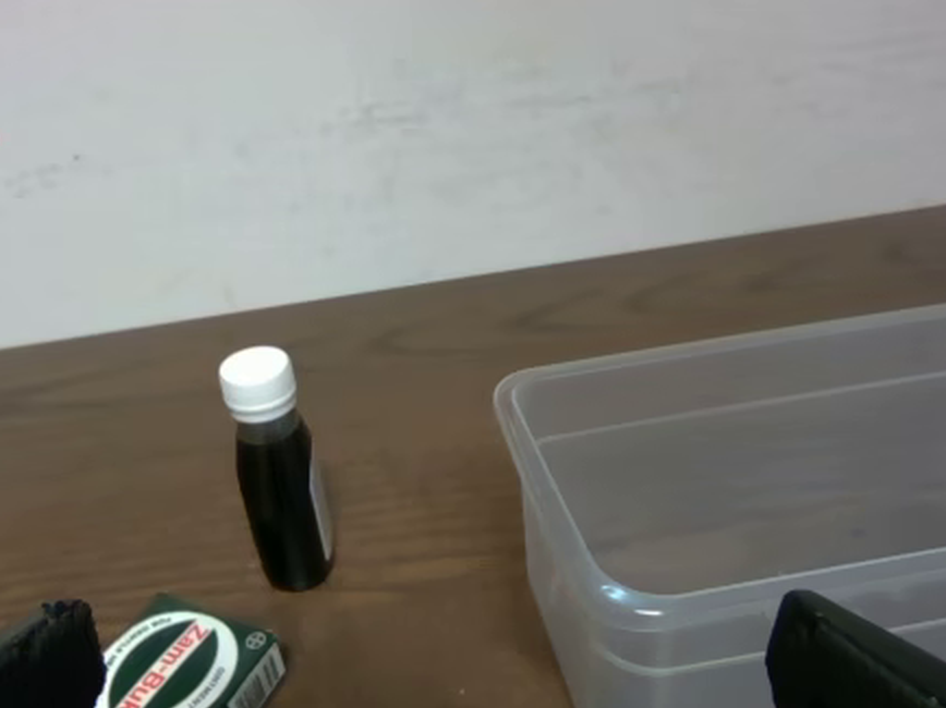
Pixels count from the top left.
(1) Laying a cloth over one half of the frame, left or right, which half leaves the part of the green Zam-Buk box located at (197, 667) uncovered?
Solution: right
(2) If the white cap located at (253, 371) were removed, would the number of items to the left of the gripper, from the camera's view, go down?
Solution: yes
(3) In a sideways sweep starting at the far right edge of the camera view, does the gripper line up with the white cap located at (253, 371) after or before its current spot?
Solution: after
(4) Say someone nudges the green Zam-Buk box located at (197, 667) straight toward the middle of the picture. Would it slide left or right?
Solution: right
